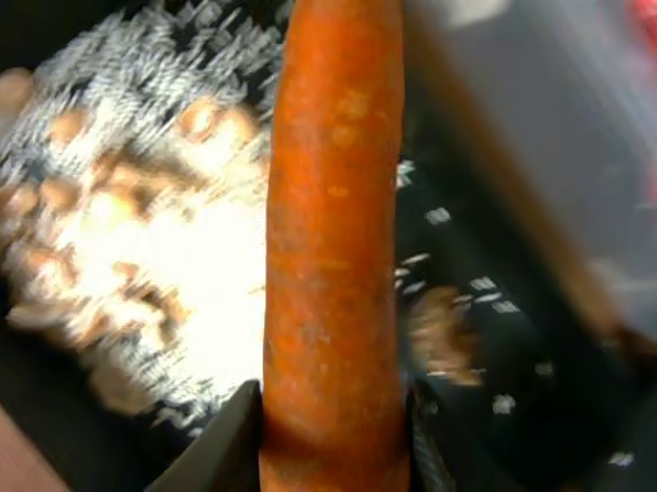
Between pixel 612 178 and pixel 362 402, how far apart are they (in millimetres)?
187

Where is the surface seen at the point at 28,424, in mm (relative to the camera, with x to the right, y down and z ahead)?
(-109, 65, 163)

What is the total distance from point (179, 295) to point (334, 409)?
12.3cm

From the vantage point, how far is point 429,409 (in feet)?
0.253

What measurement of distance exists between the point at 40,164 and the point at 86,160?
0.80 inches

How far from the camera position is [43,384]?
0.174 metres

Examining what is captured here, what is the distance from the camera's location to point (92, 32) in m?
0.184

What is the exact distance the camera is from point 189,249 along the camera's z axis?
7.04 inches

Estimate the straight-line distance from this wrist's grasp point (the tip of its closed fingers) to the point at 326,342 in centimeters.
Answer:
2.7

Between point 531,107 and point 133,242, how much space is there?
0.182m

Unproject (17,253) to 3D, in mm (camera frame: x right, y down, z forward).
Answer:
(-122, 3, 176)

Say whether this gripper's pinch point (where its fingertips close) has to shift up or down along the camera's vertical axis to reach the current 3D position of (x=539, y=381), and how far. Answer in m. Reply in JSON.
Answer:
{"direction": "down", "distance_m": 0.028}

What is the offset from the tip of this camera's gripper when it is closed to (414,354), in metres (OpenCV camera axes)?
(0.036, 0.014, 0.099)

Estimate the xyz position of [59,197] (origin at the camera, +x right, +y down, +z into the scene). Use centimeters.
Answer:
(-10.7, -1.9, 17.8)

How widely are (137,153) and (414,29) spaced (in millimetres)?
129

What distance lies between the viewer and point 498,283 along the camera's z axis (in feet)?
0.649

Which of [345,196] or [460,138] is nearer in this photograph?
[345,196]

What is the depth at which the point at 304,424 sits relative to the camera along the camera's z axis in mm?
75

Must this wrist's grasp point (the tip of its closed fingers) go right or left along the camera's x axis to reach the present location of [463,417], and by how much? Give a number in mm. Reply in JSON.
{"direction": "right", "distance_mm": 59}

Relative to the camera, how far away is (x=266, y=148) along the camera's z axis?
0.601 feet

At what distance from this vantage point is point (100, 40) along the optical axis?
0.604ft

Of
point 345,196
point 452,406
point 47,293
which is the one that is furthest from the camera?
point 452,406

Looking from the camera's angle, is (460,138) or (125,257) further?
(460,138)

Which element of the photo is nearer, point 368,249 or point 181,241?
point 368,249

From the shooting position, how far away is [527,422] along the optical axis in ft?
0.651

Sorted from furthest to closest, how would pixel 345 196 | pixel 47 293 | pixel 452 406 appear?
pixel 452 406, pixel 47 293, pixel 345 196

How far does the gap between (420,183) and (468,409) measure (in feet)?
0.339
